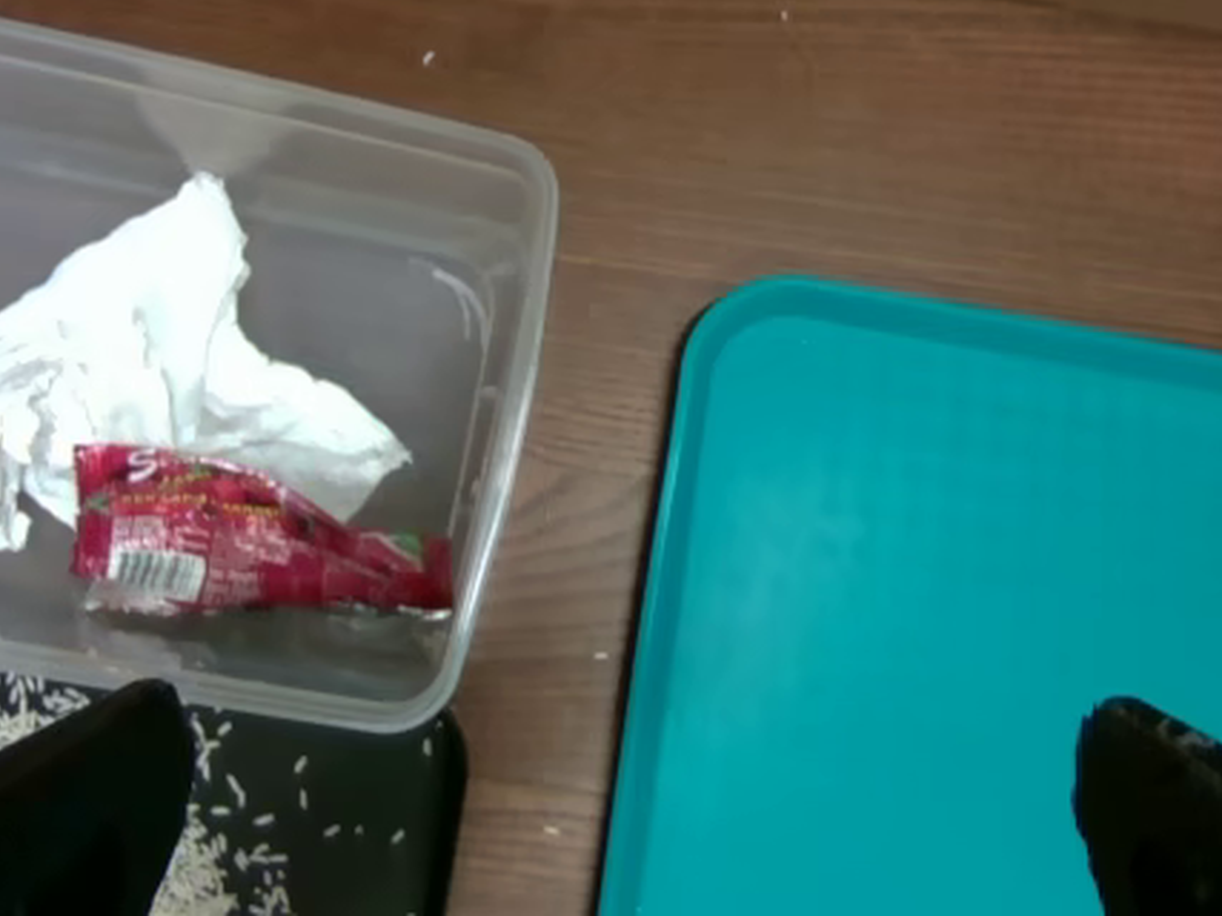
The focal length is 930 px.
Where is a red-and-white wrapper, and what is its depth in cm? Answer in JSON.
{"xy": [198, 539], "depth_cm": 32.7}
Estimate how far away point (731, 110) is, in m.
0.42
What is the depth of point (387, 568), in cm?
33.5
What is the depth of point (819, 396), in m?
0.40
